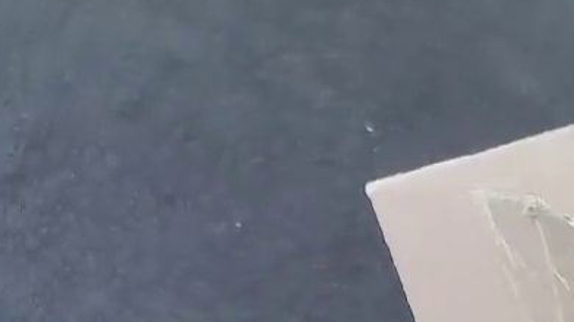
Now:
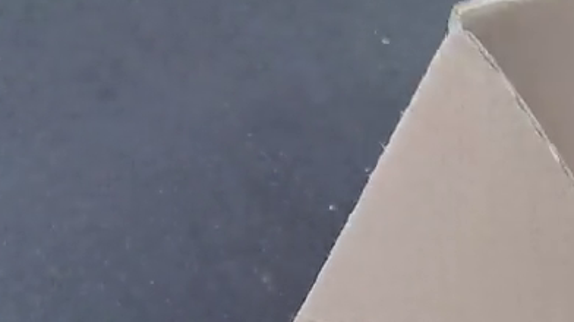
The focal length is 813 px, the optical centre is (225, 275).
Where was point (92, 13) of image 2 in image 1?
[334, 170]
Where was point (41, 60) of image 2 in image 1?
[282, 224]
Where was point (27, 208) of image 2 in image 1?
out of view
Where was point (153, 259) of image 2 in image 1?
out of view
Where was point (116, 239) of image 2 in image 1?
out of view
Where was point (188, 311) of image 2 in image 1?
out of view
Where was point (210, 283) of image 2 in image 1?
out of view
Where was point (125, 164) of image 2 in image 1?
out of view
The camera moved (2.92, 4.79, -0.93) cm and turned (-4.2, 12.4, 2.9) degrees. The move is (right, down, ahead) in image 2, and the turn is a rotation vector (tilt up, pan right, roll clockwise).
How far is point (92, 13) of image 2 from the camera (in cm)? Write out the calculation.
In image 1: (334, 170)
Lens distortion: too large to triangulate
Depth ≈ 33.9 cm
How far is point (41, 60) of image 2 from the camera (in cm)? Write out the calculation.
In image 1: (282, 224)
Lens distortion: too large to triangulate
Depth ≈ 32.4 cm
